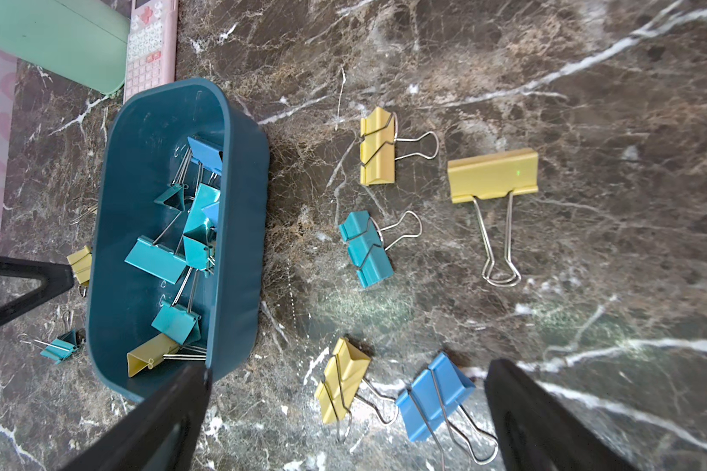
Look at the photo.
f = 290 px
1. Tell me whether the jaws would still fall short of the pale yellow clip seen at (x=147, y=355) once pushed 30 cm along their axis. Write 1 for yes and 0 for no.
0
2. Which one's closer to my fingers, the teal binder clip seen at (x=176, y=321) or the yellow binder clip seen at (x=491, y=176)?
the yellow binder clip
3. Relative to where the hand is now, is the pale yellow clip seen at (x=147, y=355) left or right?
left
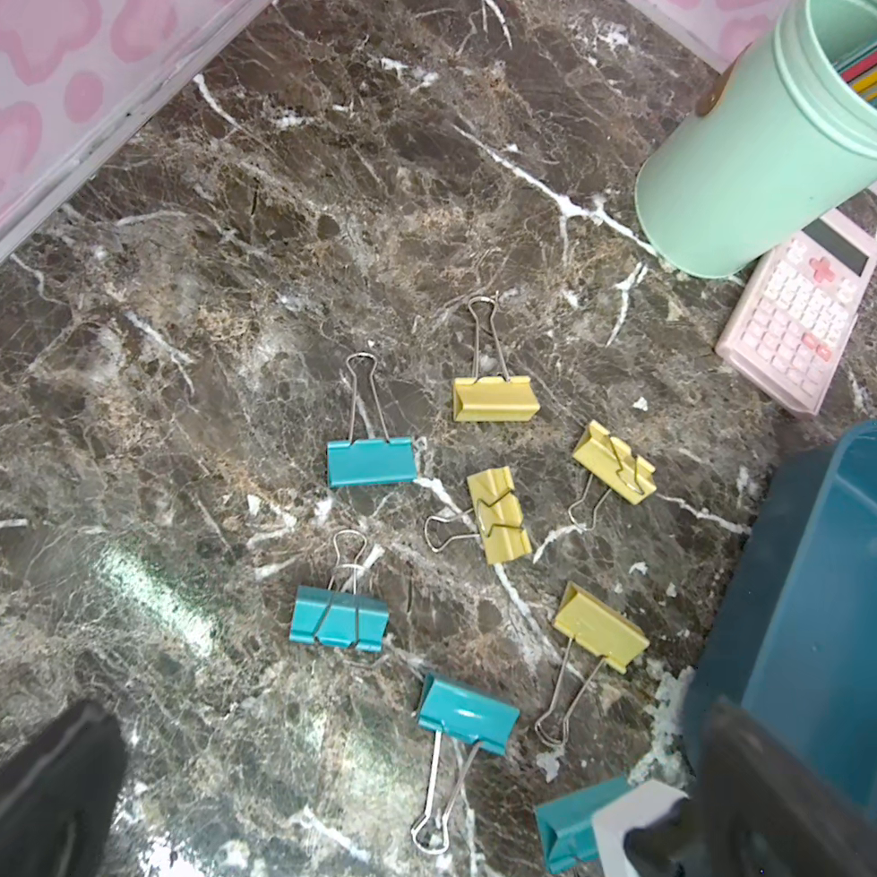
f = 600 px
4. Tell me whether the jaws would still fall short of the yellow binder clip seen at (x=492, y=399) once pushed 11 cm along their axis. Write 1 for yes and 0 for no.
1
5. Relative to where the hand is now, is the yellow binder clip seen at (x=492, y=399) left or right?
right
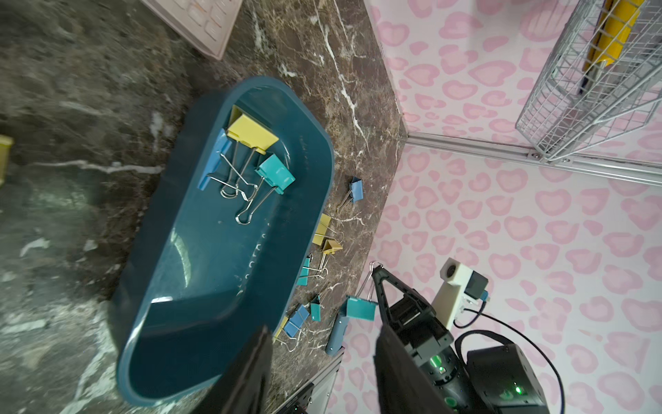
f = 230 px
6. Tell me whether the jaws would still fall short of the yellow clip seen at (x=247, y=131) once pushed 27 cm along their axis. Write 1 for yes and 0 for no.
0
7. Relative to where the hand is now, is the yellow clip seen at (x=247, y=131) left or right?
left
